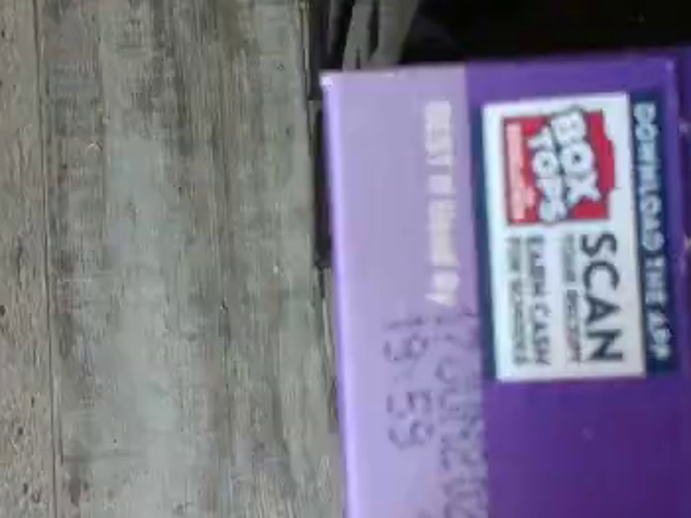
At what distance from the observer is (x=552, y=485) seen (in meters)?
0.10

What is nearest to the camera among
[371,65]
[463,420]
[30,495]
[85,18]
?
[463,420]

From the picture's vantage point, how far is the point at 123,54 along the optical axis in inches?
15.17

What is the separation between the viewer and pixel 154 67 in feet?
1.26

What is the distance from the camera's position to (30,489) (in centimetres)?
36.1

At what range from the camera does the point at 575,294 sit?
10.6 centimetres

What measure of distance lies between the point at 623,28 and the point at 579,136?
0.17 meters

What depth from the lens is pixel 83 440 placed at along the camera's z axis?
0.36 metres

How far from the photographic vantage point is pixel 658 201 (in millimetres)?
106

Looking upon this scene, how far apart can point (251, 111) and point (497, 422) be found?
0.955 feet

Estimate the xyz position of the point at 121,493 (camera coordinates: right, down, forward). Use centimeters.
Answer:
(-7.0, 7.3, 36.4)

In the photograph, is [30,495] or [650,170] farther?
[30,495]

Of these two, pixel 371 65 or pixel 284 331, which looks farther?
pixel 284 331

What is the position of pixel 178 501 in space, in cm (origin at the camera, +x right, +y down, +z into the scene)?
(-5.2, 7.6, 36.5)

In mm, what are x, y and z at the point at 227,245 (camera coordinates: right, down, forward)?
(-38, -4, 379)

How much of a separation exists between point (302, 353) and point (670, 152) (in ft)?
0.91

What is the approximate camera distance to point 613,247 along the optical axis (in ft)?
0.35

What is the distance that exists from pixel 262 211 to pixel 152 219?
0.04 metres

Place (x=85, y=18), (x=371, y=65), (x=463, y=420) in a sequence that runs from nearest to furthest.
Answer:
(x=463, y=420)
(x=371, y=65)
(x=85, y=18)

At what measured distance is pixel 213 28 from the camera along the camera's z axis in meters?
0.39

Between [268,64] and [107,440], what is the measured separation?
13.2 centimetres

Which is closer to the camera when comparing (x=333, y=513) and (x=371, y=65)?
(x=371, y=65)

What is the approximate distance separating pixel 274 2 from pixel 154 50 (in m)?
0.04
